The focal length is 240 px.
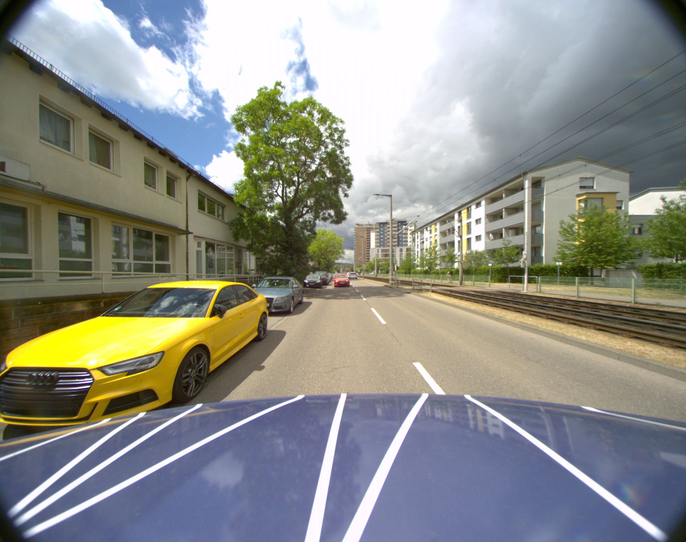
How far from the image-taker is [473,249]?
135ft

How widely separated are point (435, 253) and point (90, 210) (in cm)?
4885

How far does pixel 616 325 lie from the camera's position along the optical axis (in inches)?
287

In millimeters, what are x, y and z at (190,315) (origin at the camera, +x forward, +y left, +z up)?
(4548, 2894, -795)

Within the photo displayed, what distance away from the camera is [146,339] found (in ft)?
9.63

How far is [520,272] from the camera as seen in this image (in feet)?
89.1

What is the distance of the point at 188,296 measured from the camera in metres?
4.02

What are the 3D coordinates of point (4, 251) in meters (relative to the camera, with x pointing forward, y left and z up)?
(5.92, 8.35, 0.55)

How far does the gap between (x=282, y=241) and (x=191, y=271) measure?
229 inches

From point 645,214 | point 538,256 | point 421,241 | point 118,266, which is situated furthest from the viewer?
point 421,241

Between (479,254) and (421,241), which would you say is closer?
(479,254)

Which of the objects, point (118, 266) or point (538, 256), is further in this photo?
point (538, 256)

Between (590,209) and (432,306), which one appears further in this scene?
(590,209)

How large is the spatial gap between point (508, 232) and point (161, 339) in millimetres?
39677

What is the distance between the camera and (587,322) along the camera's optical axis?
8096 millimetres

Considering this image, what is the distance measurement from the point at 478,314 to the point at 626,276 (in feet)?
86.0

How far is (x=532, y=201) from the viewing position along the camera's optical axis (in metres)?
28.9

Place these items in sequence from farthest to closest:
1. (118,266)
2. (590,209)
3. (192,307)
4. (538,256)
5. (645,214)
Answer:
(645,214)
(538,256)
(590,209)
(118,266)
(192,307)

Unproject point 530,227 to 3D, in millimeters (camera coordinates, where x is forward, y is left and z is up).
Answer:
(28889, -22353, 5553)

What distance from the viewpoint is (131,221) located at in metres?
8.61

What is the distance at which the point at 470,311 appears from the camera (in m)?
8.83

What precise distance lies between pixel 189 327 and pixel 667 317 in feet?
47.8

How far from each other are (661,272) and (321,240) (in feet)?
129
